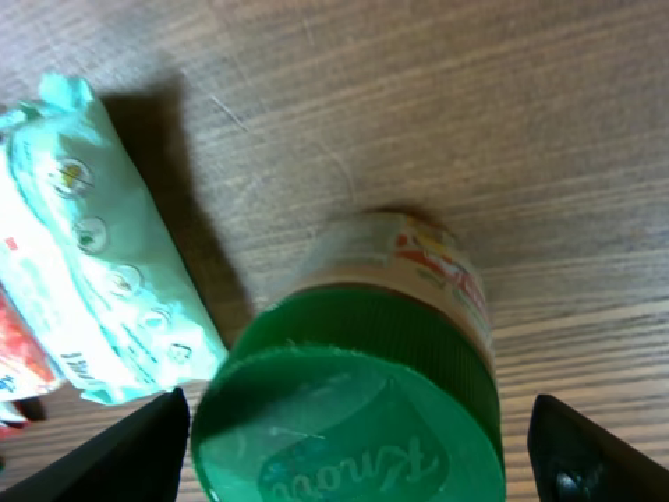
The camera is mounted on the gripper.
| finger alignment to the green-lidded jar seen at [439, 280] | right by 2 cm; up by 2 cm |
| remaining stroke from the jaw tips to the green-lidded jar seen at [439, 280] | 3 cm |
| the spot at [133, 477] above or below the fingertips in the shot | below |
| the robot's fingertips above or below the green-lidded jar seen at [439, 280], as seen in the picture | below |
